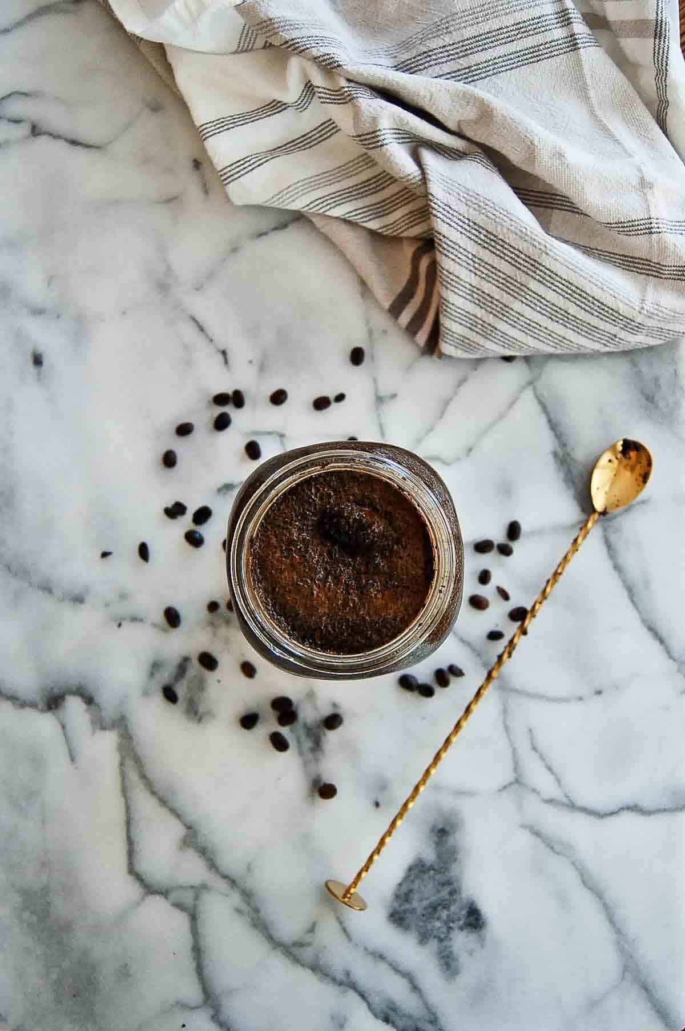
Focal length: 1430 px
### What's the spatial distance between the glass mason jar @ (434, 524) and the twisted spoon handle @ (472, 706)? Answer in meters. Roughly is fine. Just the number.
0.09

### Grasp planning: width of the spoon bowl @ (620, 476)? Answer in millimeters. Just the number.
25

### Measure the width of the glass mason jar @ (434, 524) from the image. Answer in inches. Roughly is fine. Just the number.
4

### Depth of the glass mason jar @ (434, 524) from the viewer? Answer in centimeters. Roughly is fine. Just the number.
59

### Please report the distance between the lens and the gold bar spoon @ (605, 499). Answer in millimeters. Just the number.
650

